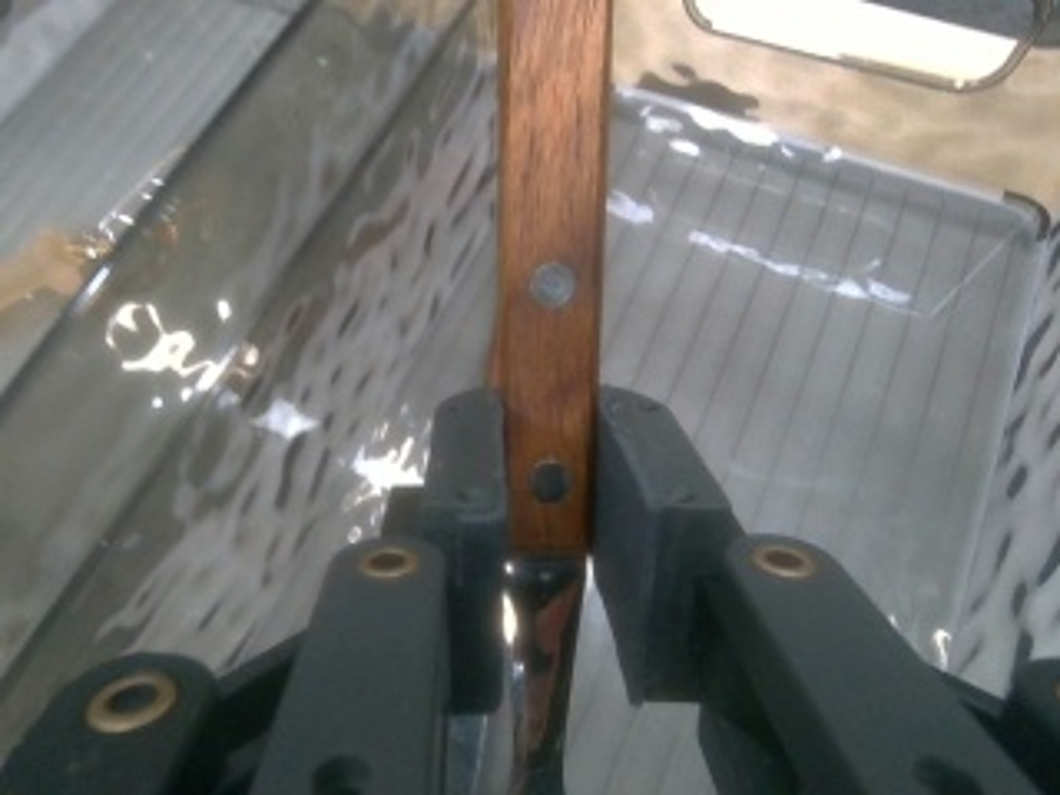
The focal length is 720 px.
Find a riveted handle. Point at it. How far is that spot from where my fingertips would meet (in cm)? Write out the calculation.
Where the fingertips would meet: pixel (539, 439), depth ≈ 11.2 cm
Riveted handle: pixel (551, 200), depth ≈ 8.0 cm
Forward = object depth - fingertip depth = 8.0 - 11.2 = -3.2 cm
Right of the fingertips ≈ -0.1 cm
Down from the fingertips ≈ -2.9 cm
Distance = √(forward² + right² + down²) = √((-3.2)² + (-0.1)² + (-2.9)²) = 4.3 cm
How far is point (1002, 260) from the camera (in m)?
0.21
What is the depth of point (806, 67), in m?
0.21
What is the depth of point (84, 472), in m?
0.15
